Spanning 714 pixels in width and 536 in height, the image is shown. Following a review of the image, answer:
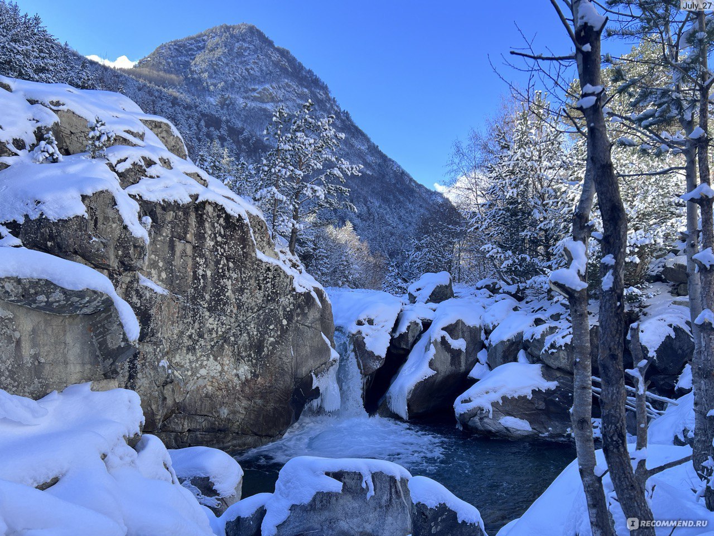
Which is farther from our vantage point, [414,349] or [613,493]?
[414,349]

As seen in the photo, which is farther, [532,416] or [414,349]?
[414,349]

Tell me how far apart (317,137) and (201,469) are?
14.5 m

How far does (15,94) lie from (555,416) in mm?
14532

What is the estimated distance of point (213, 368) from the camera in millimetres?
10227

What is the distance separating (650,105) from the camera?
5898 millimetres

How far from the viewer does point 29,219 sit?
7379 mm

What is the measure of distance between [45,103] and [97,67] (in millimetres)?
72076

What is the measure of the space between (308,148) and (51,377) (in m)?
13.2

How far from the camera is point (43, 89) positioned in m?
9.42

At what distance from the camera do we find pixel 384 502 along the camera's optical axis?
18.4 ft

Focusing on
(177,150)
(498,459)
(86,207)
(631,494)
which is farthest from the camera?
(177,150)

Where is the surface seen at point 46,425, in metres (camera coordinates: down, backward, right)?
(1.60, -4.39, -3.17)

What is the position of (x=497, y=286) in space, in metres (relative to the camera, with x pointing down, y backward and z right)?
(0.75, -17.88, 5.81)

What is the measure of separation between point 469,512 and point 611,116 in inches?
194

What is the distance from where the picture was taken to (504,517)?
25.1 ft

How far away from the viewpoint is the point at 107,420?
4840 mm

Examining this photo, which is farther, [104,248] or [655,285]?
[655,285]

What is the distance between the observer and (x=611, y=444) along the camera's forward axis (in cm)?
297

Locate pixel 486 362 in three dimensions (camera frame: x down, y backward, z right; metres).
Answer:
(2.95, -13.54, 4.07)

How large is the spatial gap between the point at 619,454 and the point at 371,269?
124 feet

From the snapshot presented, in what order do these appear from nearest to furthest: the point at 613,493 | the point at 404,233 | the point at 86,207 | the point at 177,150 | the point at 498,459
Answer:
1. the point at 613,493
2. the point at 86,207
3. the point at 498,459
4. the point at 177,150
5. the point at 404,233

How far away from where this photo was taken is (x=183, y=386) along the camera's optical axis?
9.76 m
